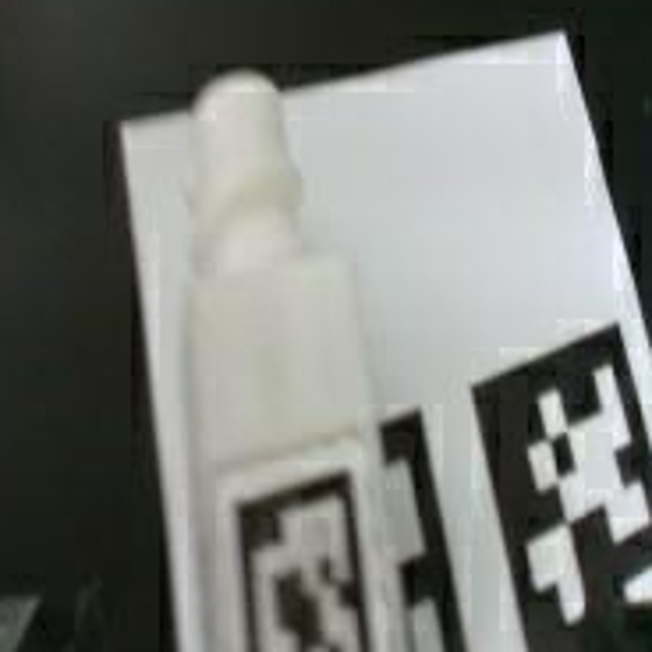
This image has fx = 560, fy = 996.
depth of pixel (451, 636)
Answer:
~12 cm.
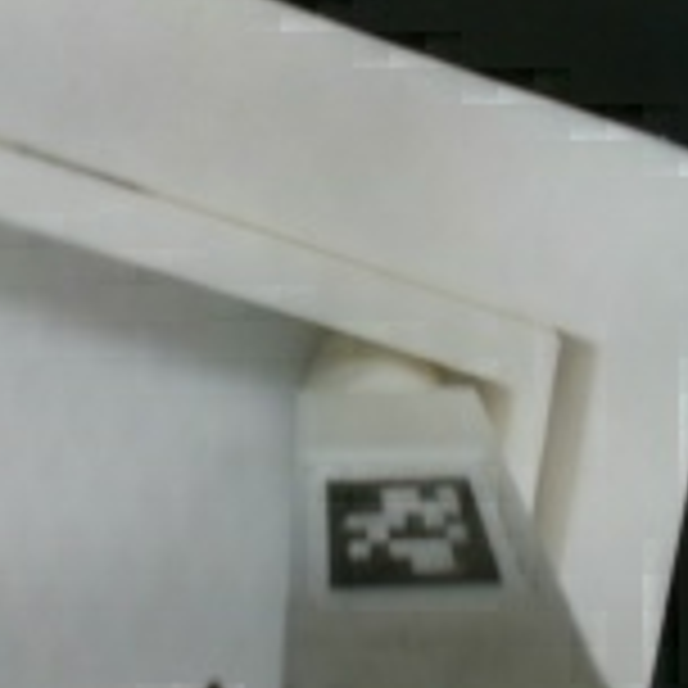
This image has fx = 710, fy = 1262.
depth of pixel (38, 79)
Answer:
~11 cm.
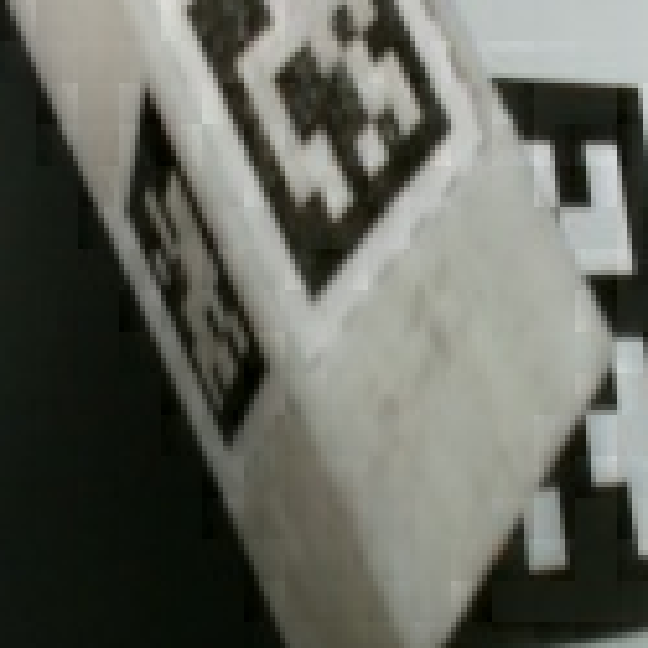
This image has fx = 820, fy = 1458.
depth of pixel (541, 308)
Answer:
~8 cm.
